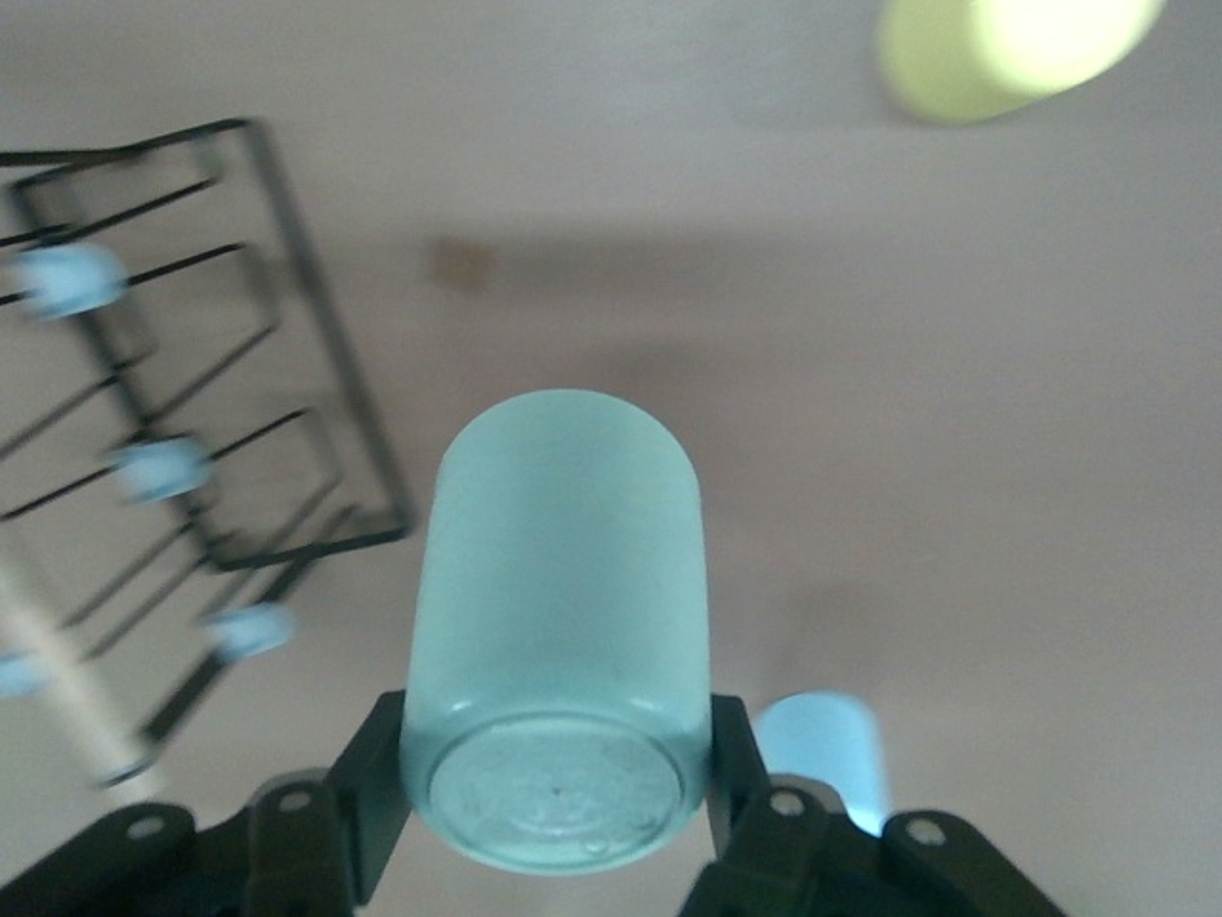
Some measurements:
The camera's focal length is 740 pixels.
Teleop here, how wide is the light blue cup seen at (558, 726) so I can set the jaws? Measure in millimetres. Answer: 59 mm
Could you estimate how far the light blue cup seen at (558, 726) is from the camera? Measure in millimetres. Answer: 124 mm
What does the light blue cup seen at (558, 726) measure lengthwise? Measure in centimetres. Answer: 10.7 cm
